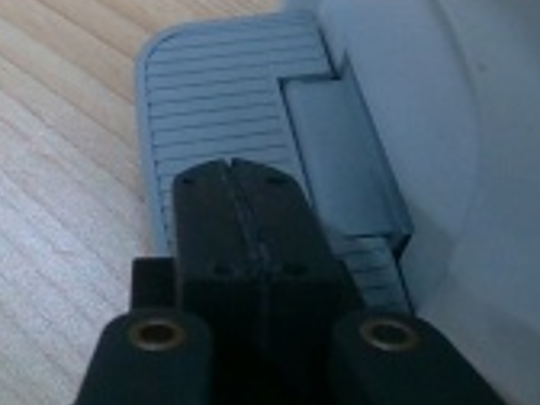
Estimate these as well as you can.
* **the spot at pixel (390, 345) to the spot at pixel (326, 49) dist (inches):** 2.9
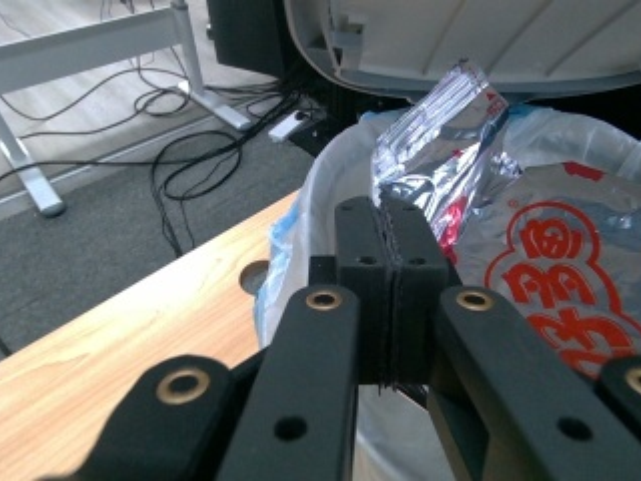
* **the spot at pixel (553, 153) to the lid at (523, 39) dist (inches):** 3.3
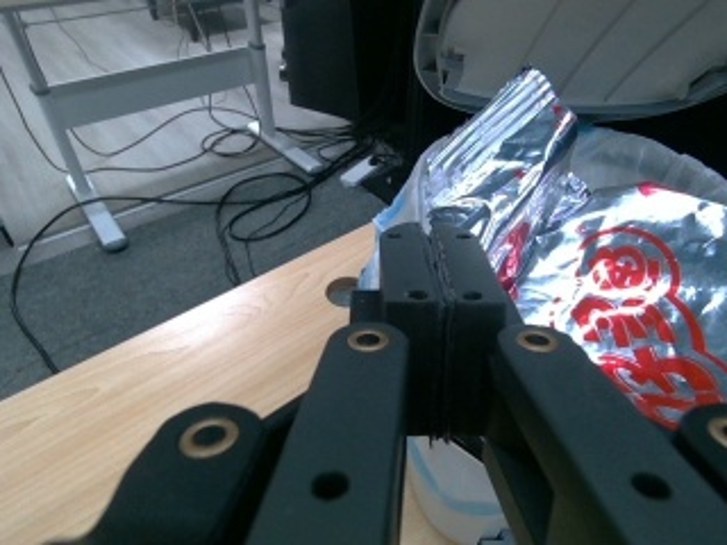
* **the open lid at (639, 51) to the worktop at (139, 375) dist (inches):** 18.7
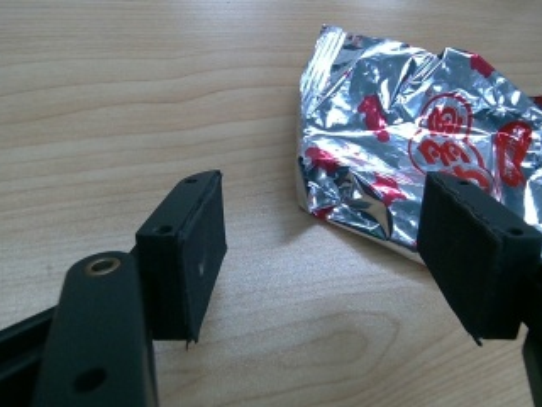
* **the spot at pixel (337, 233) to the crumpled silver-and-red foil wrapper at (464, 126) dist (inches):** 3.0
